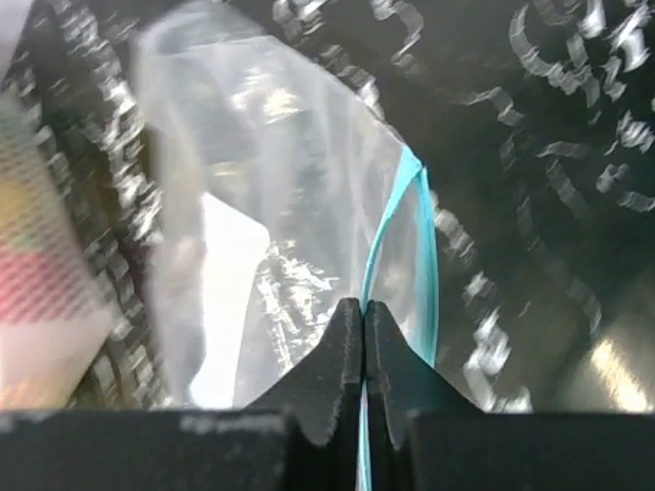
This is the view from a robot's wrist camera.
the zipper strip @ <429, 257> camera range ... 0.260 meters
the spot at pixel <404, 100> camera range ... 0.261 meters
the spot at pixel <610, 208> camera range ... 0.201 meters
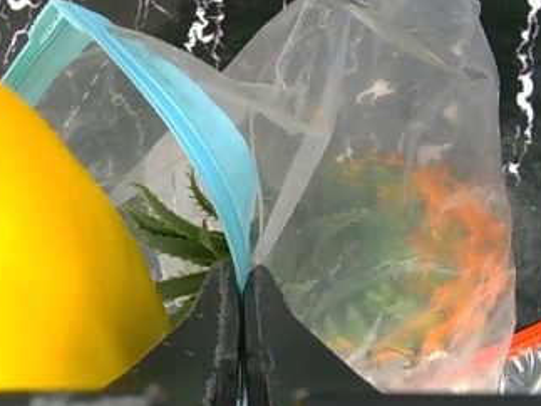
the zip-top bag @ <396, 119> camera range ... 0.326 meters
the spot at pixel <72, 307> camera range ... 0.104 meters
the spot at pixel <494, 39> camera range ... 0.357 meters
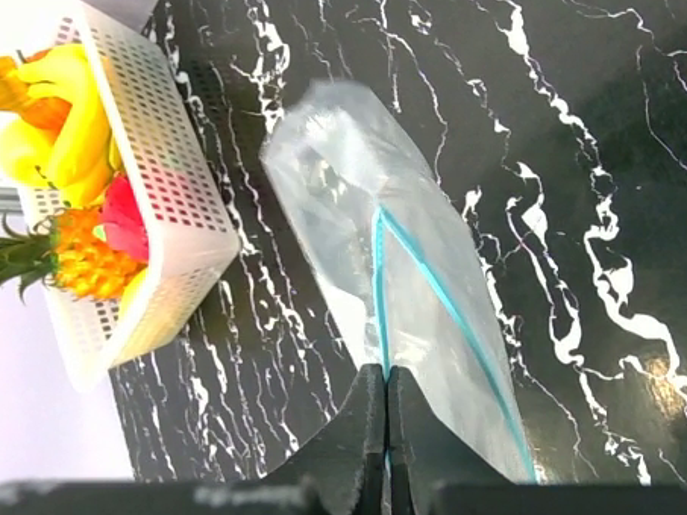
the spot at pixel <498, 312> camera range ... 0.362 meters
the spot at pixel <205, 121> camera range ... 0.620 meters
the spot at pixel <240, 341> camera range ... 0.585 meters
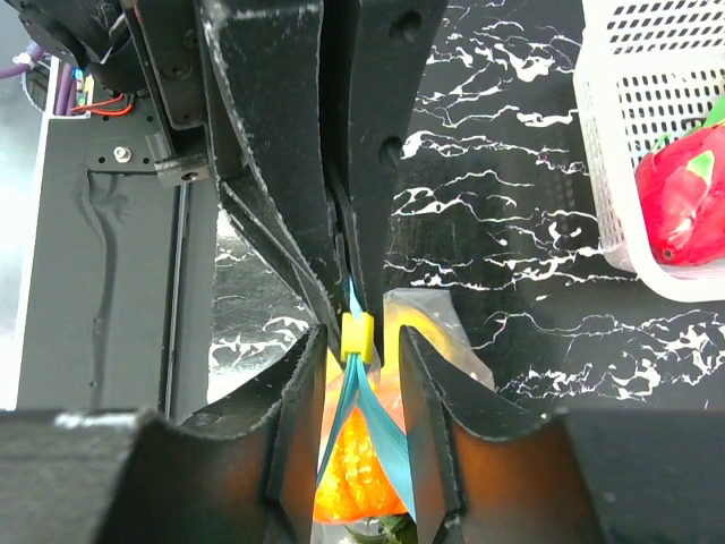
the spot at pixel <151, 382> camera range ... 0.377 meters
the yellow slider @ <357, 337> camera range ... 0.134 meters
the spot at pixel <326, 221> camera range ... 0.122 meters
